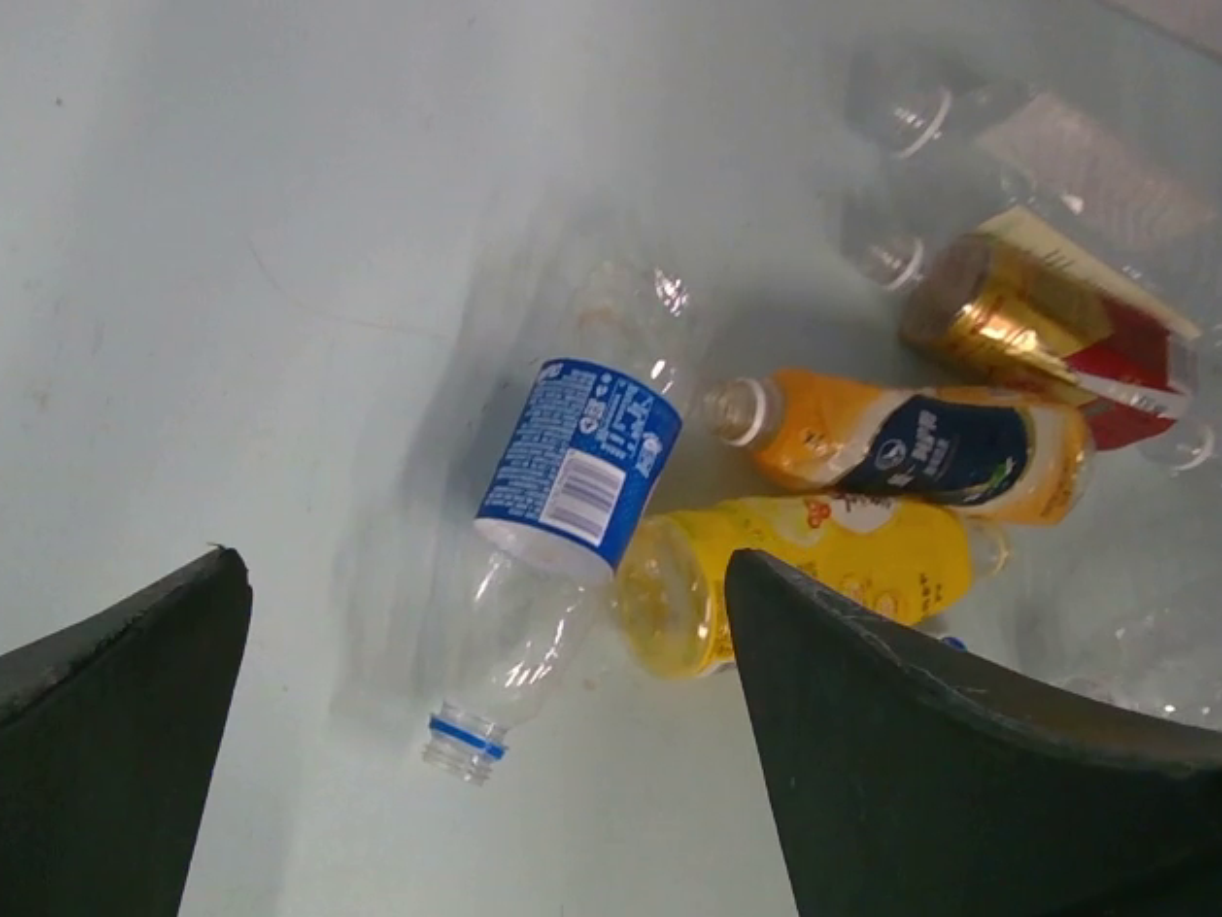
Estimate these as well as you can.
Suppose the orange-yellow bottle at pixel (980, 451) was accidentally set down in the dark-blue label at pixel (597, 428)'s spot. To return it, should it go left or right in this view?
right
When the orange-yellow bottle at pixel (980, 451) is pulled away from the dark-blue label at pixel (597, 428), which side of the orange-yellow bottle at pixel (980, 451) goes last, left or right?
left
